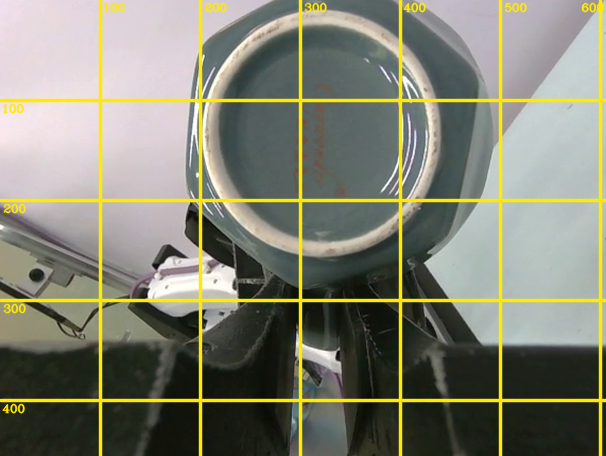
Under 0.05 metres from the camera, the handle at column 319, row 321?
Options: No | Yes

No

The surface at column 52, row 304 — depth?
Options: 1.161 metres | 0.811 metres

0.811 metres

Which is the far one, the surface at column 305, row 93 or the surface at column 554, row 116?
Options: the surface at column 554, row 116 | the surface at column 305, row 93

the surface at column 554, row 116

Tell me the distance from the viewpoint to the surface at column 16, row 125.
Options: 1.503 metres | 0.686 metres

0.686 metres

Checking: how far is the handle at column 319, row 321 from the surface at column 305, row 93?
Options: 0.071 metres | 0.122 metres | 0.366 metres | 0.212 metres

0.071 metres

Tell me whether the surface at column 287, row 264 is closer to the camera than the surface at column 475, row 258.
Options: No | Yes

Yes

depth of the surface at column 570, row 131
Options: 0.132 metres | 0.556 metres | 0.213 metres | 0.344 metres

0.556 metres

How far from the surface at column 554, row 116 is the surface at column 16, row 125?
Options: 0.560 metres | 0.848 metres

0.848 metres

